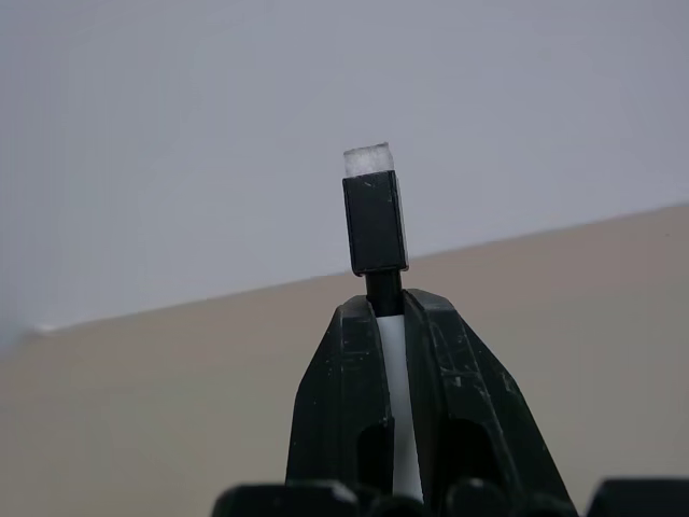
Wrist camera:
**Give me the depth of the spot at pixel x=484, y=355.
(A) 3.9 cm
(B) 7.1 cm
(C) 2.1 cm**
(B) 7.1 cm

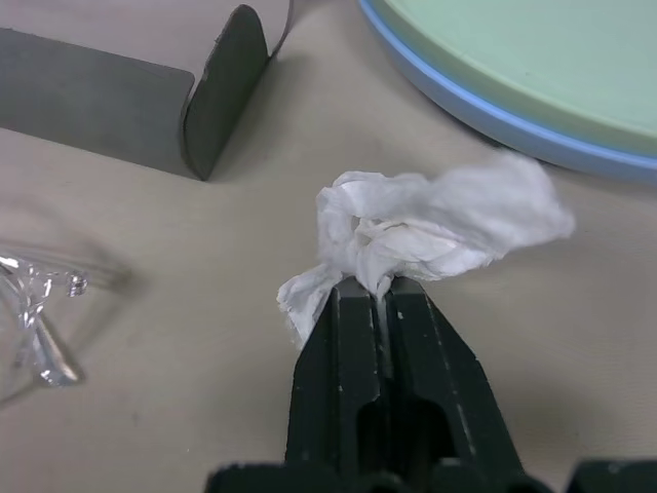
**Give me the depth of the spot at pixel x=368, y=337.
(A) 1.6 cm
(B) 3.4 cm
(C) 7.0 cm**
(C) 7.0 cm

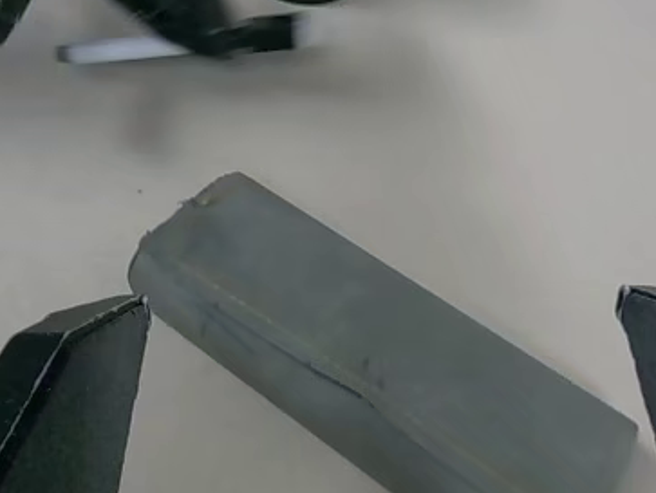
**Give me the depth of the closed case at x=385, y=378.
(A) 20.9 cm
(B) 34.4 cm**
(A) 20.9 cm

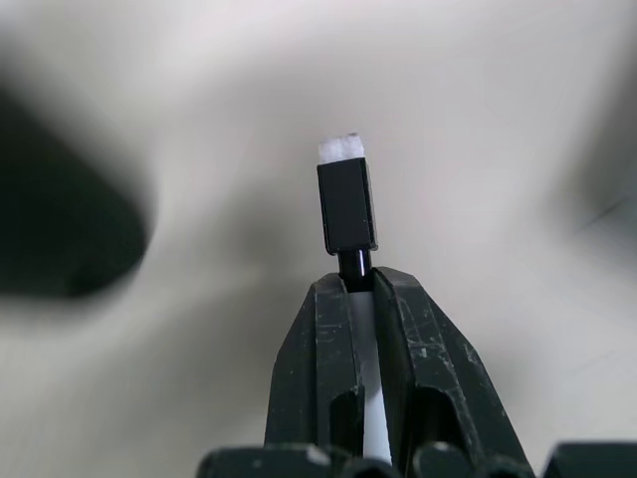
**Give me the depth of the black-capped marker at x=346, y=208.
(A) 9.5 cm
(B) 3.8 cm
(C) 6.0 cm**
(A) 9.5 cm

